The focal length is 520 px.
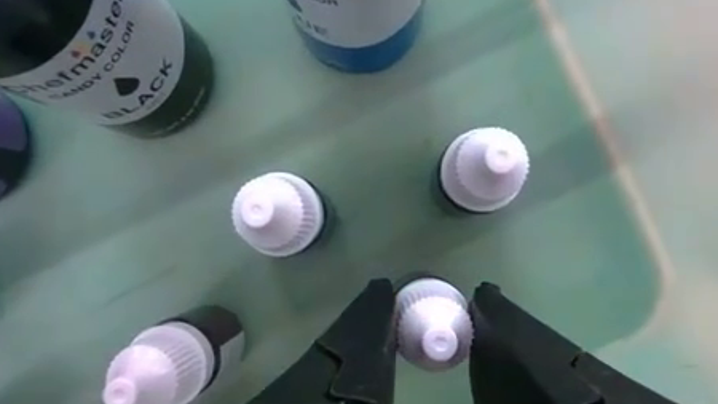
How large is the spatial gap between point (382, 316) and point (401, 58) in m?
0.084

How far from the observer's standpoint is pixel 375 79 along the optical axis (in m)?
0.145

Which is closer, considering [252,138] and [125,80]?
[125,80]

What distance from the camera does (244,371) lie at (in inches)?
5.60

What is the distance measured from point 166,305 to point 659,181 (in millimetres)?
141

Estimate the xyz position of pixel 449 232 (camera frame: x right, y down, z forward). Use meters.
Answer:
(0.025, 0.008, 0.141)

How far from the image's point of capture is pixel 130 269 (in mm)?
146

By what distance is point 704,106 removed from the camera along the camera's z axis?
0.140 m

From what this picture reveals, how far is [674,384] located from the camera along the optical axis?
0.136 m

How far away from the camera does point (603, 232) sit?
5.47 inches

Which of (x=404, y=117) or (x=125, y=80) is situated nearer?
(x=125, y=80)

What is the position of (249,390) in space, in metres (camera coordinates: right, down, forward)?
(-0.030, 0.052, 0.142)

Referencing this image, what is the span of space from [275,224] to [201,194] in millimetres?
47

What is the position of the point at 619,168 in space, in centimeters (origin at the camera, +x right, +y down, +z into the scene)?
(7.3, -0.9, 14.0)

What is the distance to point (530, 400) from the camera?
0.066m

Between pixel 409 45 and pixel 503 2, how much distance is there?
0.030 m

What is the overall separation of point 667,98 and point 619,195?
0.102 ft

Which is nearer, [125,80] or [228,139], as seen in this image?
[125,80]

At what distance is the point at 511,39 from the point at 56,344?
0.497ft

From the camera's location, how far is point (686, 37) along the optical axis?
14.1 cm

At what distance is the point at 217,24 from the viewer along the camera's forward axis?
0.148m
